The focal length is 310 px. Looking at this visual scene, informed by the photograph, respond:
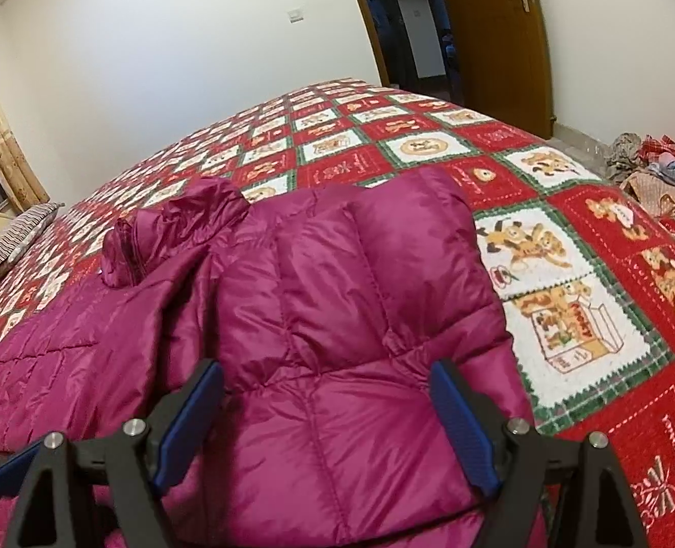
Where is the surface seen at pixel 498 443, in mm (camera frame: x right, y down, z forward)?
(43, 44, 66)

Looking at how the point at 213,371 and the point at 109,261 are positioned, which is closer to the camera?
the point at 213,371

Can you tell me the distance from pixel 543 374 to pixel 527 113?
219.1 centimetres

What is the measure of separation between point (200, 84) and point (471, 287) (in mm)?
2122

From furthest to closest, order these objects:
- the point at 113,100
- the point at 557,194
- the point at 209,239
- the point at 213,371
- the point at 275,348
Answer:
the point at 113,100 > the point at 209,239 > the point at 557,194 > the point at 275,348 > the point at 213,371

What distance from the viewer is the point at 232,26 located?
1416mm

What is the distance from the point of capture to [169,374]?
121 mm

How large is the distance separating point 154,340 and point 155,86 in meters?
2.149

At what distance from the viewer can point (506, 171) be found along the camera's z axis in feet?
0.765

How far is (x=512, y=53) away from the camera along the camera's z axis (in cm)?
139.3

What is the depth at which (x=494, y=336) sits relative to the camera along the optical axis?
10.9cm

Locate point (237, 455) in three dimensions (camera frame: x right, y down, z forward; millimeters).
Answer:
(-40, 74, 107)

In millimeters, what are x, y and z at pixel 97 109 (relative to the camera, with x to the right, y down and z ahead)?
(-1601, -1124, 1424)

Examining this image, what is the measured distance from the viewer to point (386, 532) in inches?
3.09

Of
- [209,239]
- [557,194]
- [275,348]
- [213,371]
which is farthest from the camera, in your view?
[209,239]

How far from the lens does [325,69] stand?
68.35 inches

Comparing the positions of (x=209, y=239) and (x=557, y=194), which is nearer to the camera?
(x=557, y=194)

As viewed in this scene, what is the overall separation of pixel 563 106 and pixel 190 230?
2.089 m

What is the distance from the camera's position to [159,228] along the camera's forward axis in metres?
0.229

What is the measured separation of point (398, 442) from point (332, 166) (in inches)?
11.30

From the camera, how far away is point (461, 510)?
78mm

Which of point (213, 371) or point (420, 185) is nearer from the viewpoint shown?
point (213, 371)

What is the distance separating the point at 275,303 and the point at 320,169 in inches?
8.75
